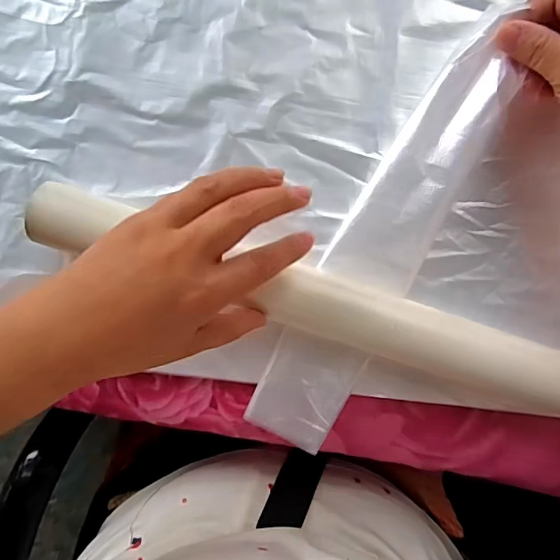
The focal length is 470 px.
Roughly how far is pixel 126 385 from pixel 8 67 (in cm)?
21.8

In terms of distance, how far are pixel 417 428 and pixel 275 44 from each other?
0.276m

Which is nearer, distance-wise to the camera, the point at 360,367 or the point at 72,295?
the point at 72,295

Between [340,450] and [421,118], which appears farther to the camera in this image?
[340,450]

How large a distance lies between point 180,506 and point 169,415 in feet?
0.251

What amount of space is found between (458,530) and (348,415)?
0.178 meters

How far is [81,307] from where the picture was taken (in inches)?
8.59

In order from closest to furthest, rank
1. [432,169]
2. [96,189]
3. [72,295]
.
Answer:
[72,295] → [432,169] → [96,189]

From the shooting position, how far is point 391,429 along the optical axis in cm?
32.3

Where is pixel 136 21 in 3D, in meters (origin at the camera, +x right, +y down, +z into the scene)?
(-0.090, -0.165, 0.310)

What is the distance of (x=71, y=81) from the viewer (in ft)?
1.027

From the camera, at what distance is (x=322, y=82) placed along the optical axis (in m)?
0.307

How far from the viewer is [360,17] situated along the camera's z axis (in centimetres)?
30.5

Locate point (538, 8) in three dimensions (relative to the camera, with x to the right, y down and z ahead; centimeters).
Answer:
(14.6, -15.3, 26.0)

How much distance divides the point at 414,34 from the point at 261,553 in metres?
0.341

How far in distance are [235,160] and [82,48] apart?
11.8cm

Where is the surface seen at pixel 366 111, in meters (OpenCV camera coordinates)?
(0.058, -0.110, 0.308)

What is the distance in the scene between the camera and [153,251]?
217 mm

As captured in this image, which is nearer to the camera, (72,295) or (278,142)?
(72,295)

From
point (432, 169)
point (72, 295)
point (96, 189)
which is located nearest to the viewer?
point (72, 295)

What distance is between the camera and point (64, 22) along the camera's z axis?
0.310 meters

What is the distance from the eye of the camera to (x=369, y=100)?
12.14 inches

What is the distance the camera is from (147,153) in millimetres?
315
